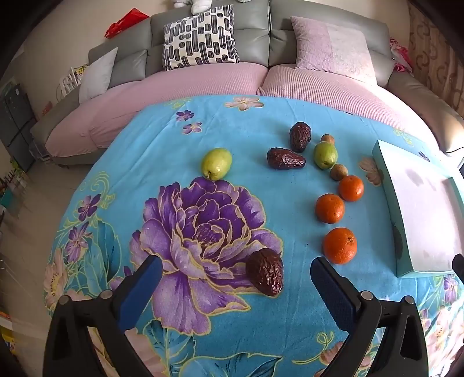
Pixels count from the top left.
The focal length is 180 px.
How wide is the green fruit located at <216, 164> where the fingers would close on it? 1.5 inches
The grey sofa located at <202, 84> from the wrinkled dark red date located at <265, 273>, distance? 22.9 inches
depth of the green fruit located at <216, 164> 8.8 inches
